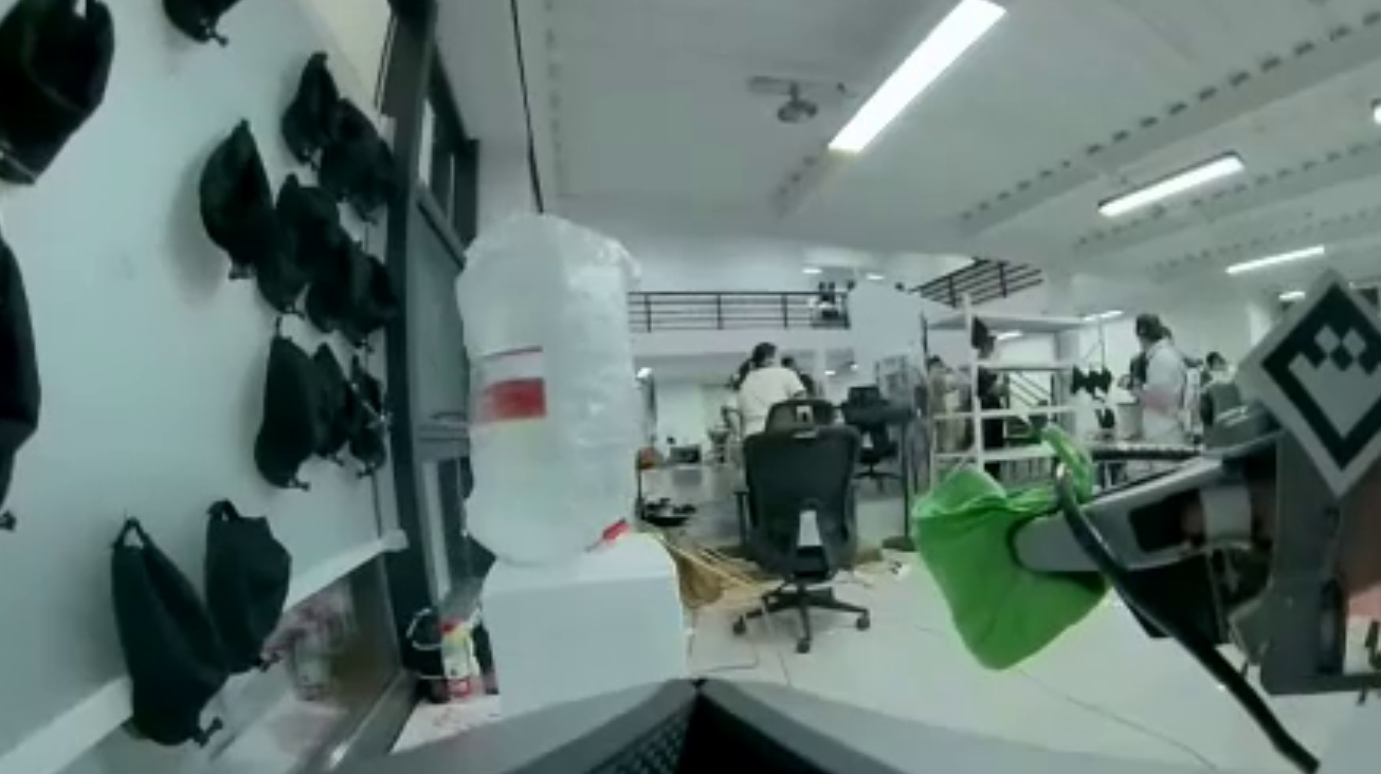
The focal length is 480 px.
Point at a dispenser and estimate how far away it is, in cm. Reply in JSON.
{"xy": [579, 626], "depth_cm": 61.5}
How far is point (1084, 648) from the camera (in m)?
1.61
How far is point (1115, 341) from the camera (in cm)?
376.4
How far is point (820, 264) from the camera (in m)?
4.81
